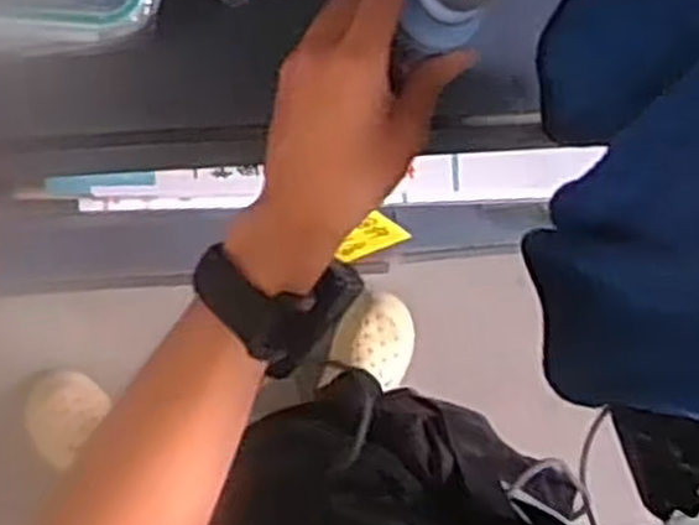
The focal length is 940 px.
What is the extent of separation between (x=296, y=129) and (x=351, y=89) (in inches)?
1.38

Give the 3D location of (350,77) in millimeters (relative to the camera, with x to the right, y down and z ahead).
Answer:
(0, -87, 434)

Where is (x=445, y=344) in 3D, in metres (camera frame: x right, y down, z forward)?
(0.146, 0.121, 1.469)

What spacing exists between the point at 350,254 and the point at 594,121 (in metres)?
0.60

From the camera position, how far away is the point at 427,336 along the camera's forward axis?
4.913ft

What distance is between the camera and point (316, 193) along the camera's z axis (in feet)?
1.49

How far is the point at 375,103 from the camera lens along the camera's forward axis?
0.44 m

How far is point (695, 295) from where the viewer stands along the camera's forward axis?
41.1 cm

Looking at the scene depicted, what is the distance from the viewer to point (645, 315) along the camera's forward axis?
44.2 centimetres

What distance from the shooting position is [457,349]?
57.35 inches

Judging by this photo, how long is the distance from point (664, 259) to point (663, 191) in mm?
30

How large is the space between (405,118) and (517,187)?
1.271ft

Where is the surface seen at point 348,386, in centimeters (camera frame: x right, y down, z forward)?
(-0.4, 18.8, 149.1)

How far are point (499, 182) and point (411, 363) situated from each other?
0.74 meters

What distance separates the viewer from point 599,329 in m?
0.47

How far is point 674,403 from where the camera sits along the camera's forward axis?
440mm

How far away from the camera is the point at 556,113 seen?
0.49m
